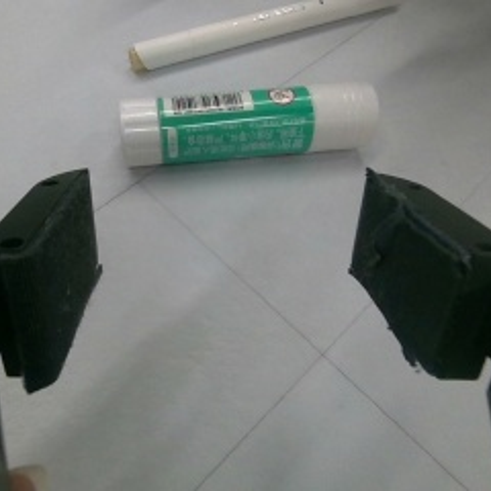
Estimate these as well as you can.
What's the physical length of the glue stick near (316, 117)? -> ~9.5 cm
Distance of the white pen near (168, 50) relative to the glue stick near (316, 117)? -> ~8.0 cm
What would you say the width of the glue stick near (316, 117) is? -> ~2.4 cm
